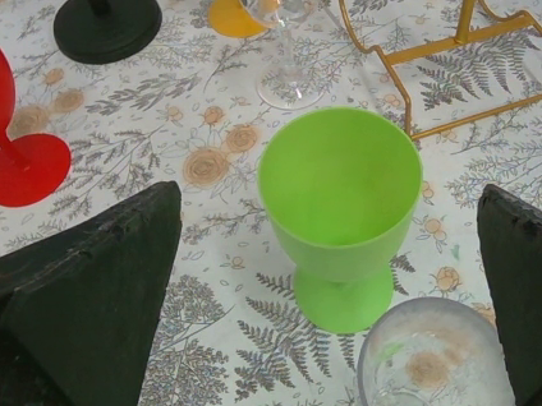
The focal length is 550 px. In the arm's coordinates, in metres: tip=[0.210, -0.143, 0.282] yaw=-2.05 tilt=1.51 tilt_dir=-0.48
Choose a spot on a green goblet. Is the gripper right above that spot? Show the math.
Green goblet: pixel (339, 167)
Going straight down, the gripper lands at: (338, 394)
Error right in the picture ≈ 0.003 m
Error up in the picture ≈ 0.103 m
Picture right, in the arm's axes = (cos(yaw), sin(yaw)) = (cos(-2.05), sin(-2.05)) = (-0.461, -0.887)
Picture up, in the arm's axes = (-sin(yaw), cos(yaw)) = (0.887, -0.461)
Move = error right × picture right + error up × picture up = 0.003 × (-0.461, -0.887) + 0.103 × (0.887, -0.461) = (0.090, -0.050) m
Target = tip + move = (0.210, -0.143) + (0.090, -0.050) = (0.300, -0.193) m
Distance to move = √(0.090² + (-0.050)²) = 0.103 m
Lined up (within 0.02 m)? 0.103 ≥ 0.02, so no
